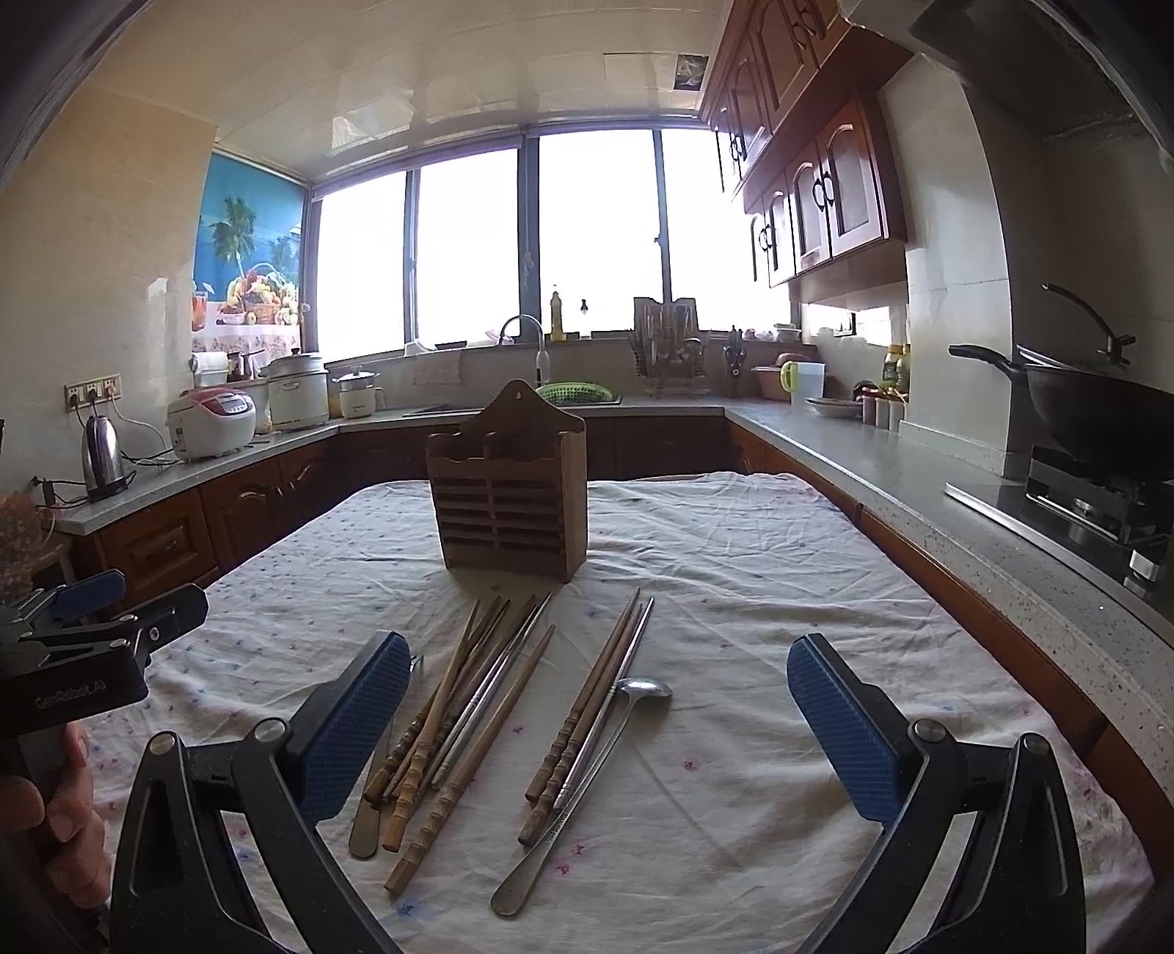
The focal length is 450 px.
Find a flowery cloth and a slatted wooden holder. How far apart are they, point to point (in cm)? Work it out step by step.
Flowery cloth: pixel (715, 836), depth ≈ 15.8 cm
Slatted wooden holder: pixel (507, 478), depth ≈ 40.6 cm
Difference across the image ≈ 21.9 cm
Depth difference = 40.6 − 15.8 = 24.8 cm
Straight-line distance = √(difference across the image² + depth difference²) = √(21.9² + 24.8²) = 33.1 cm
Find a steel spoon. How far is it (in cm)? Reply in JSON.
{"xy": [654, 687], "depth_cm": 26.6}
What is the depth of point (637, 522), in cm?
56.0
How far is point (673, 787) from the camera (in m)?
0.192
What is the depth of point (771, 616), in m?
0.338
